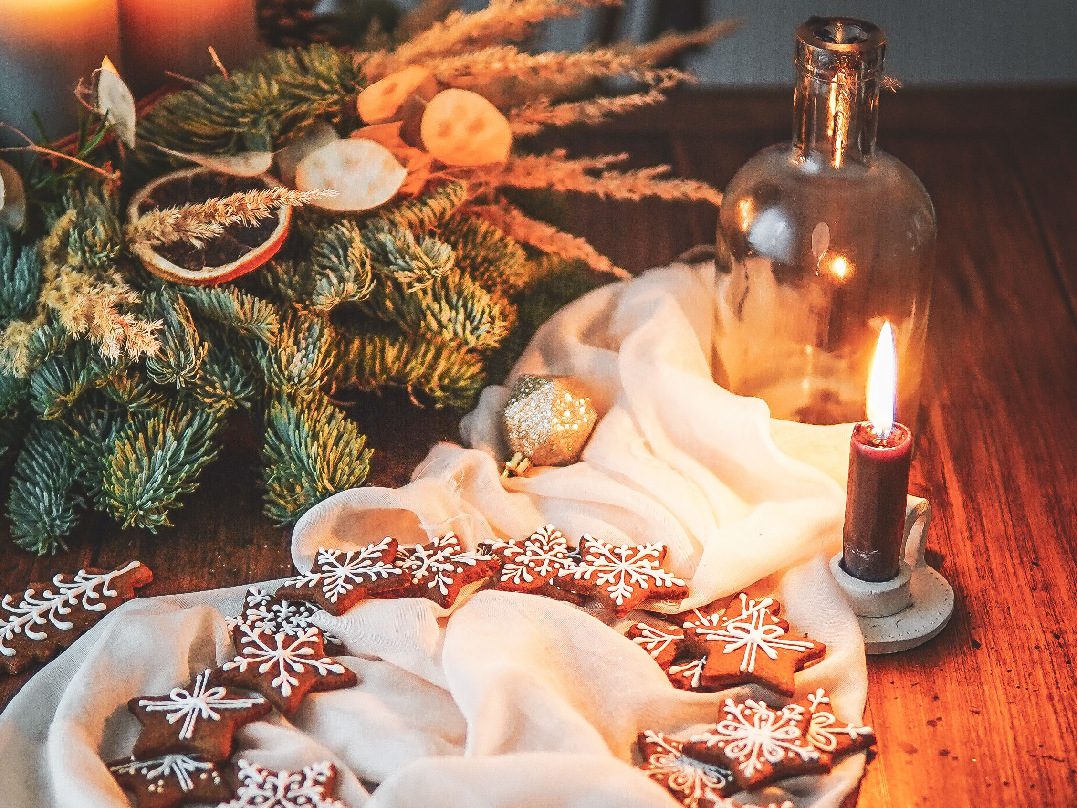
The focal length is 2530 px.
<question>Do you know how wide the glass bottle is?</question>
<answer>Approx. 10.1 centimeters.</answer>
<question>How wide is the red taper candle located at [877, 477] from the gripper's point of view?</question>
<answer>Approx. 2.6 centimeters.</answer>
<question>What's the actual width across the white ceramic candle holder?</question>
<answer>Approx. 7.0 centimeters.</answer>
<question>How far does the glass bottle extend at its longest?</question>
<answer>Approx. 18.9 centimeters.</answer>
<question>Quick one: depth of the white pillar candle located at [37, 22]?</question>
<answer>Approx. 117.6 centimeters.</answer>
